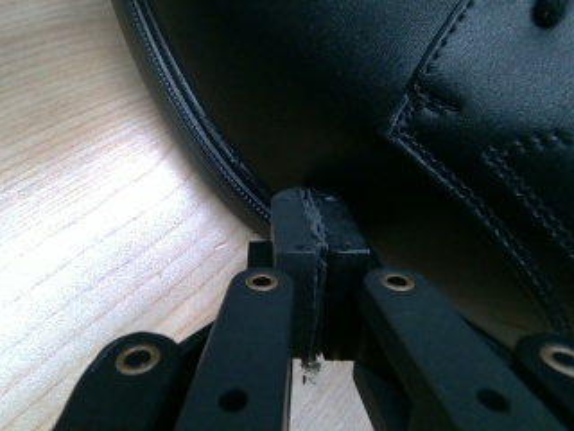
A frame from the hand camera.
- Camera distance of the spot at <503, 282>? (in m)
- 0.079 m
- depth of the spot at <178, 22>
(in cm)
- 10.1 cm
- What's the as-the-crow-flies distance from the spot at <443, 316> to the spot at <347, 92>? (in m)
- 0.050 m
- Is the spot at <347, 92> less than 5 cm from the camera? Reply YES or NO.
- NO
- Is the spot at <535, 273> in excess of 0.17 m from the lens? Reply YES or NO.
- NO
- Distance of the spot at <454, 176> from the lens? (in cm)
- 8.3 cm
